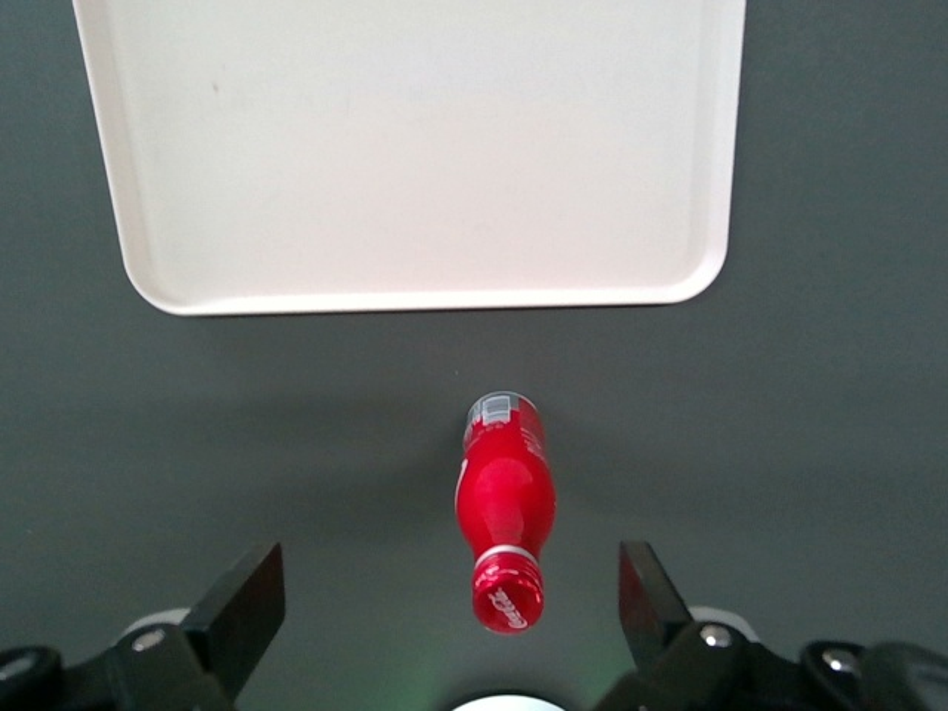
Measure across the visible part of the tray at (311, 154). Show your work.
True span ~ 38.9 cm
Edges: (104, 157), (732, 157)
Apparent span = 732 - 104 = 628 px
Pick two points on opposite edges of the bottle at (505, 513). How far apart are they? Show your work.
True span ~ 4.9 cm
Edges: (456, 513), (554, 513)
Apparent span = 554 - 456 = 98 px
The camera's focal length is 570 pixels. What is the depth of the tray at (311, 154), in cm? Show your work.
Distance from the camera = focal length * true span / apparent span = 570 * 38.9 / 628 = 35.3 cm
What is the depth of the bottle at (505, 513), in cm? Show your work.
Distance from the camera = focal length * true span / apparent span = 570 * 4.9 / 98 = 28.5 cm
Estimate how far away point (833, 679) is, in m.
0.084
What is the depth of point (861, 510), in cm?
41.4
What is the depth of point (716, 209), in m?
0.358
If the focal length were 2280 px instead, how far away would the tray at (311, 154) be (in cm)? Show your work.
Distance from the camera = focal length * true span / apparent span = 2280 * 38.9 / 628 = 141.2 cm
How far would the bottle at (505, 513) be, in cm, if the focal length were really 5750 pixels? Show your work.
Distance from the camera = focal length * true span / apparent span = 5750 * 4.9 / 98 = 287.5 cm
